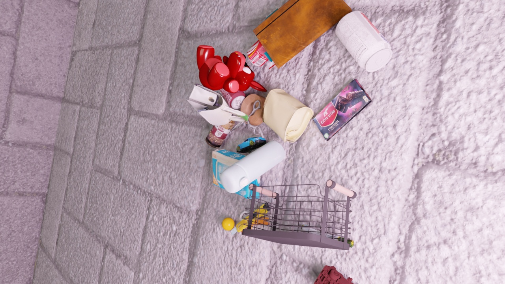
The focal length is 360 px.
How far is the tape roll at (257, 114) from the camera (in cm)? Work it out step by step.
Edge pixels: (252, 93), (252, 125)
Real size across the line of sight ≈ 9.7 cm
Apparent size = 125 − 93 = 32 px
Depth = focal length × real size ÷ apparent size = 360 × 9.7 ÷ 32 = 109.1 cm
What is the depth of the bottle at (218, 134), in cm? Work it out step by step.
Edge pixels: (231, 121), (214, 147)
Real size across the line of sight ≈ 10.5 cm
Apparent size = √((231 − 214)² + (147 − 121)²) = 31 px
Depth = focal length × real size ÷ apparent size = 360 × 10.5 ÷ 31 = 121.9 cm
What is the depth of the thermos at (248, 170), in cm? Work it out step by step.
Edge pixels: (223, 186), (282, 146)
Real size across the line of sight ≈ 18.9 cm
Apparent size = √((282 − 223)² + (186 − 146)²) = 71 px
Depth = focal length × real size ÷ apparent size = 360 × 18.9 ÷ 71 = 95.8 cm
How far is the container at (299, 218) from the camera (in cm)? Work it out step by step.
Edge pixels: (243, 212), (350, 222)
Real size across the line of sight ≈ 25.3 cm
Apparent size = √((350 − 243)² + (222 − 212)²) = 107 px
Depth = focal length × real size ÷ apparent size = 360 × 25.3 ÷ 107 = 85.1 cm
